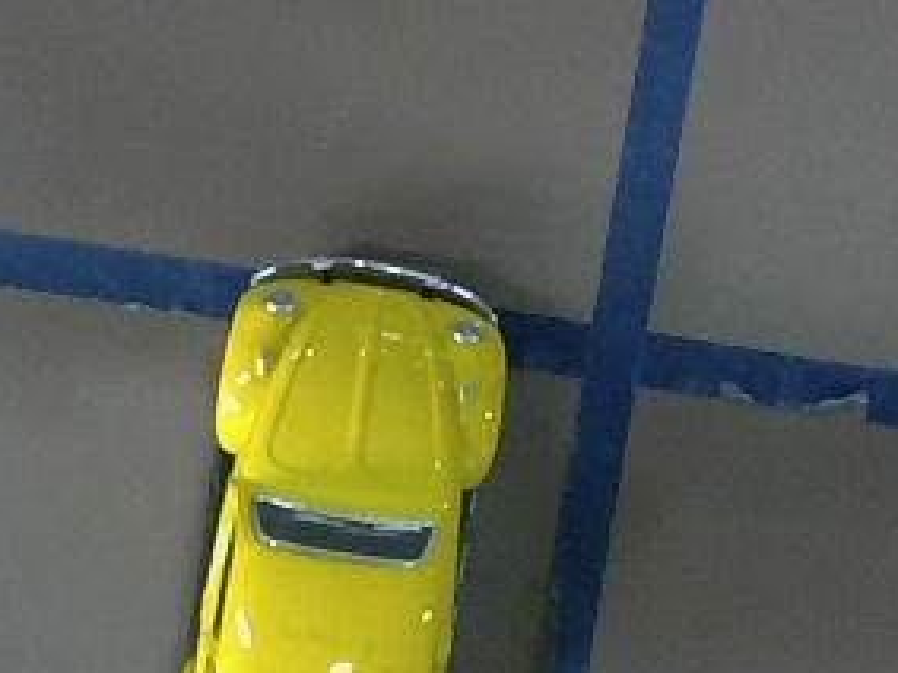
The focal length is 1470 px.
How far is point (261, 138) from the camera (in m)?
0.249
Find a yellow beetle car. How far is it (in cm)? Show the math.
Position in the image: (360, 411)
Edge pixels: (209, 563), (451, 598)
Size in pixels = sqrt((451 - 209)^2 + (598 - 563)^2) = 245 px
Real size ≈ 4.0 cm
Depth = focal length * real size / size in pixels = 1470 * 4.0 / 245 = 24.0 cm
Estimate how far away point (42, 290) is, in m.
0.252
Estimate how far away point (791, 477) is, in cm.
25.8
